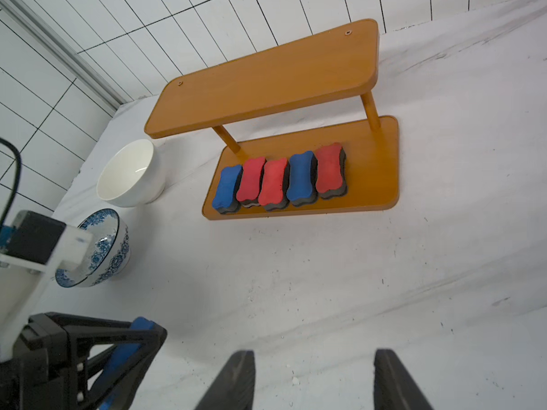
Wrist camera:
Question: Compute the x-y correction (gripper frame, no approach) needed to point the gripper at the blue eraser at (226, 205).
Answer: left: 0.125 meters and down: 0.118 meters

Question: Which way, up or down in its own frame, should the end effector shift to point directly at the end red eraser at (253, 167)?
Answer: down

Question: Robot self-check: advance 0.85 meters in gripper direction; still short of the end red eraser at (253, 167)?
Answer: no

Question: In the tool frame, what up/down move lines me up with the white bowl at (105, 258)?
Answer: down: 0.180 meters

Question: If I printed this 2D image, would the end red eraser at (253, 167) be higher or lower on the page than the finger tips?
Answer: higher

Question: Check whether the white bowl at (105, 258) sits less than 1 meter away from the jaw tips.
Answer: yes

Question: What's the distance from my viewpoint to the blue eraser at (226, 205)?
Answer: 0.429 meters

